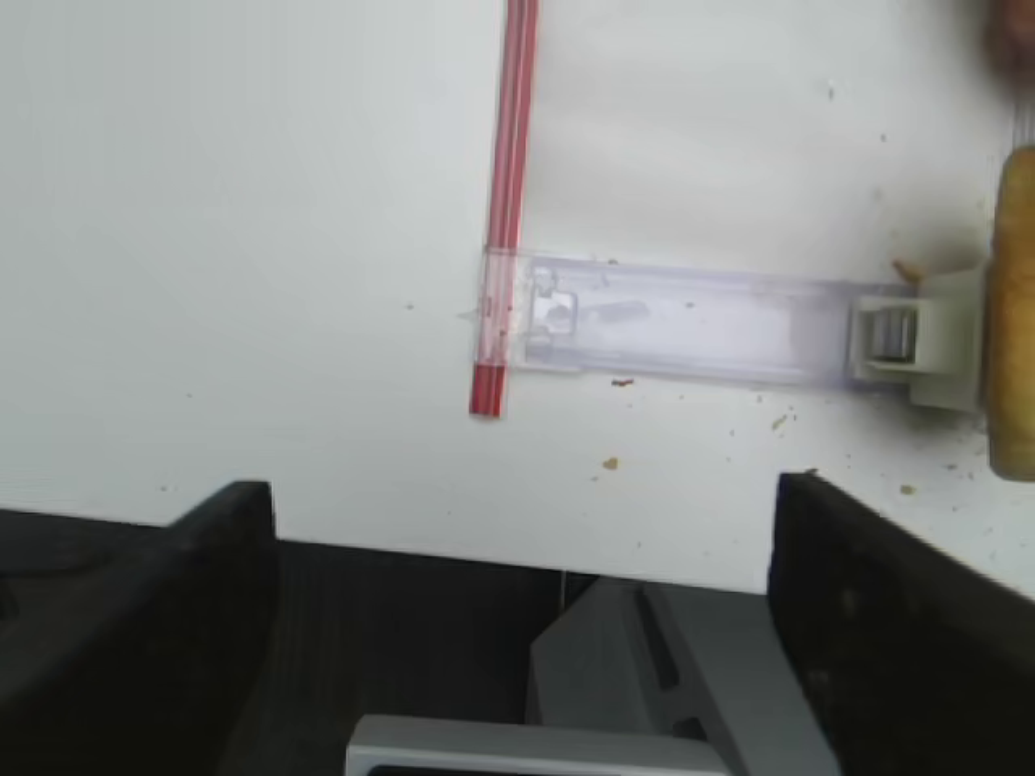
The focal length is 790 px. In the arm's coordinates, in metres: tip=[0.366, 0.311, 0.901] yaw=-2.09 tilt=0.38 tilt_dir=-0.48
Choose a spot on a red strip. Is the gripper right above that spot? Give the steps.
Red strip: at (508, 173)
Where the gripper would land: (524, 436)
Offset right in the image: about -0.005 m
Offset up in the image: about 0.087 m
Image right, in the arm's axes = (cos(yaw), sin(yaw)) = (cos(-2.09), sin(-2.09)) = (-0.496, -0.868)
Image up, in the arm's axes = (-sin(yaw), cos(yaw)) = (0.868, -0.496)
Move = offset right * image right + offset up * image up = -0.005 * (-0.496, -0.868) + 0.087 * (0.868, -0.496) = (0.078, -0.039) m
New position = tip + move = (0.366, 0.311) + (0.078, -0.039) = (0.444, 0.272) m
Length of the move = sqrt(0.078^2 + (-0.039)^2) = 0.087 m
Lined up (within 0.02 m)? 0.087 >= 0.02, so no
